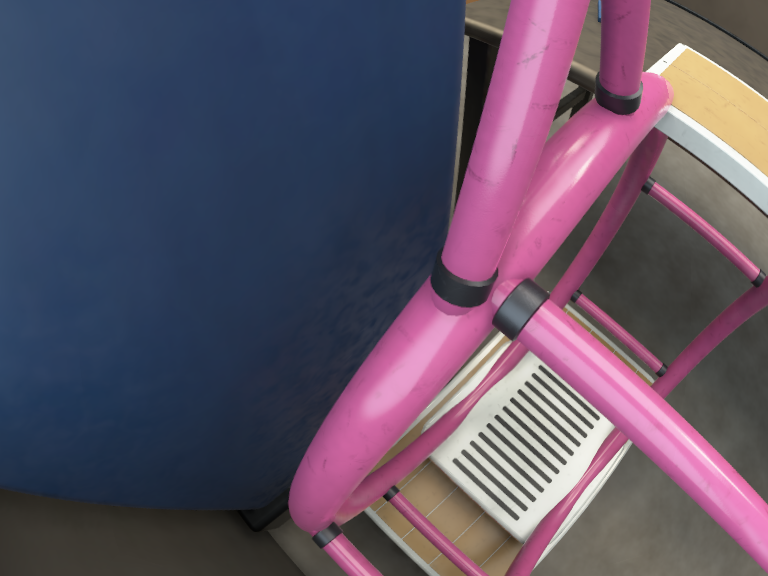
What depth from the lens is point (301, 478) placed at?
0.269 metres

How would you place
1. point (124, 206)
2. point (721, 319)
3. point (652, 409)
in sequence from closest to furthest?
point (652, 409) → point (124, 206) → point (721, 319)

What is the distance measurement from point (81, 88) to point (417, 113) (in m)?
0.272

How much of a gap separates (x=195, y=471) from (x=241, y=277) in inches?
13.44

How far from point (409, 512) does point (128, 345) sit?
0.583 metres

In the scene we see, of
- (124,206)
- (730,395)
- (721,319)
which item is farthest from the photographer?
(730,395)

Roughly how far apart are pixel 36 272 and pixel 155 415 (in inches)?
8.43

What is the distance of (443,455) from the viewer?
80.9cm

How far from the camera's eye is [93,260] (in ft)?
0.635

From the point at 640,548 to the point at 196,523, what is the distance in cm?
123.0

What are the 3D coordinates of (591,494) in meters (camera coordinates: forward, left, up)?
(0.726, -0.477, -0.475)

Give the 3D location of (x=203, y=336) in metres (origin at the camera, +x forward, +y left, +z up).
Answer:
(0.316, 0.158, -0.043)

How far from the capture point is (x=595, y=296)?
1.268m

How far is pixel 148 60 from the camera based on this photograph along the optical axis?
0.148 meters

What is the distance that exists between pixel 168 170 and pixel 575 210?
236mm

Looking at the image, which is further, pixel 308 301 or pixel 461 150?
pixel 461 150

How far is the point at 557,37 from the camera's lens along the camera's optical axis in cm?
10.5

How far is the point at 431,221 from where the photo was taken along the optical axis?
0.491 metres

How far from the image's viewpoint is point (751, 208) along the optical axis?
56.63 inches

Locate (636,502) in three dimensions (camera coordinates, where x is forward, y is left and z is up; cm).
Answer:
(90.4, -77.9, -66.2)

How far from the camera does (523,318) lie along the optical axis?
186mm

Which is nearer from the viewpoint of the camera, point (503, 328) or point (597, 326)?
point (503, 328)

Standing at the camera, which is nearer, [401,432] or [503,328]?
[503,328]
